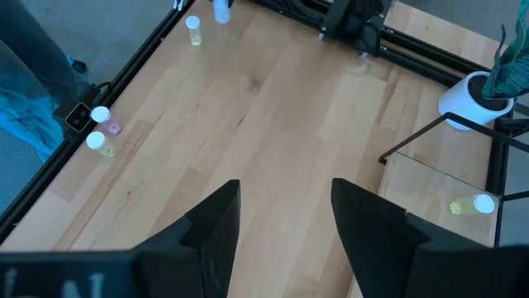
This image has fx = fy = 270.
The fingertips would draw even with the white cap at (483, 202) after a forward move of 23.7 centimeters.
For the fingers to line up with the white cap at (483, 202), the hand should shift 31.1 centimeters right.
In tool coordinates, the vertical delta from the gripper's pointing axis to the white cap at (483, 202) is 15.7 centimeters down.
